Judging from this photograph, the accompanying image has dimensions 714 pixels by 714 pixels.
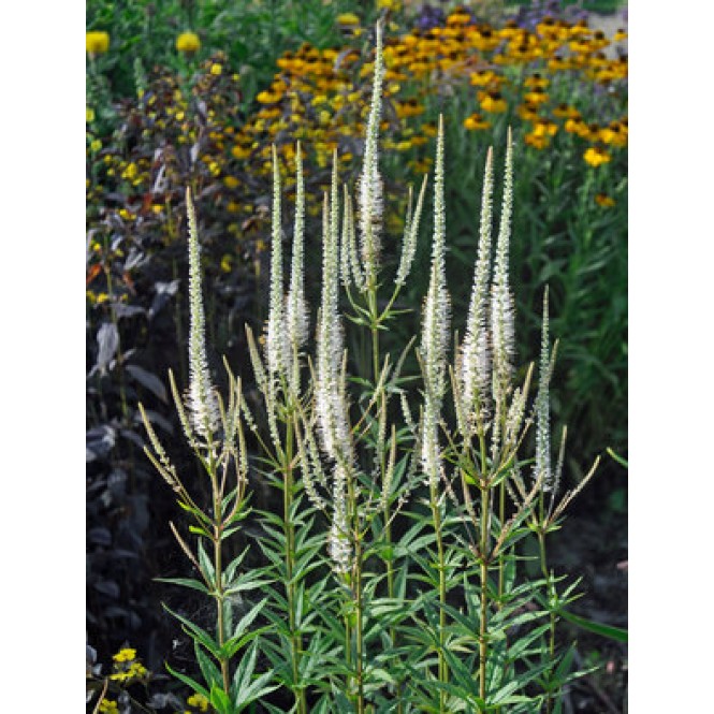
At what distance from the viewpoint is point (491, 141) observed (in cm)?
493

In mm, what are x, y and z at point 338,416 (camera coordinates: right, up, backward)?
(-36, -118, -2344)

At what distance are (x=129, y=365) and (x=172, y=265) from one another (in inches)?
15.9

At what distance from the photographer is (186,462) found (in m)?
3.90

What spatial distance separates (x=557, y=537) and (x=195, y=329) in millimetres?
2410

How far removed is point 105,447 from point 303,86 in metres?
1.60

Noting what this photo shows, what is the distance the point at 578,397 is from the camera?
4660 millimetres

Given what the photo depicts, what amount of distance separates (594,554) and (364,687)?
190cm

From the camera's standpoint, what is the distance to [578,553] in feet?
14.4

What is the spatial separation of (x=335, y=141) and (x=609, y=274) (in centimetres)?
130

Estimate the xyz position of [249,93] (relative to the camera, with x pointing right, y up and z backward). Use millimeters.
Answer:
(-444, 1087, -4852)

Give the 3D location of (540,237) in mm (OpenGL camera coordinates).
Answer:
(748, 485, -4781)

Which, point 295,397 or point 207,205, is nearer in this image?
point 295,397

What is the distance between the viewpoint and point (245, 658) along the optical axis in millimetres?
2723

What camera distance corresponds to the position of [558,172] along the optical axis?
4.84 m

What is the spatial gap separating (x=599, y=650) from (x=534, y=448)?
2.65 feet

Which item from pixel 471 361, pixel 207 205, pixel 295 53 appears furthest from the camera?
pixel 295 53

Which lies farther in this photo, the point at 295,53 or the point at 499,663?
the point at 295,53

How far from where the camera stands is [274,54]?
16.5 feet

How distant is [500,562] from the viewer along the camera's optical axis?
8.72 ft

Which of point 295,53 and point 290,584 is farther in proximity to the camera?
point 295,53

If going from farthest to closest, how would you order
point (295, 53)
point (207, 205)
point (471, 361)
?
point (295, 53) → point (207, 205) → point (471, 361)

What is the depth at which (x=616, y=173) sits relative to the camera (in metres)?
4.97
